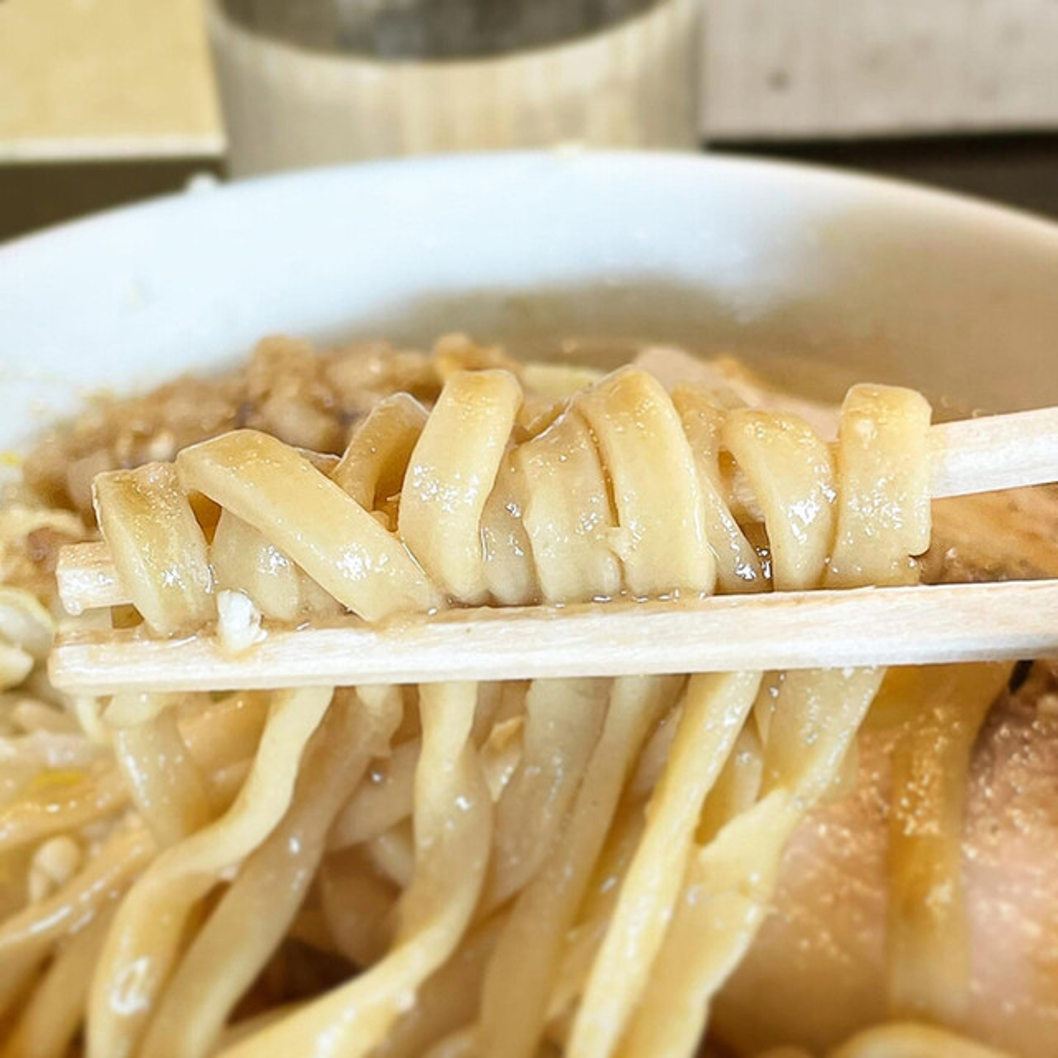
- how far away is the thick wheat noodle near (933, 840) from the camera in this shot
Give it in centimetres. Format: JSON
- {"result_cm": 16.0}
- Find the true width of the thick wheat noodle near (933, 840). Give it in centimetres. Format: JSON
- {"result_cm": 0.6}
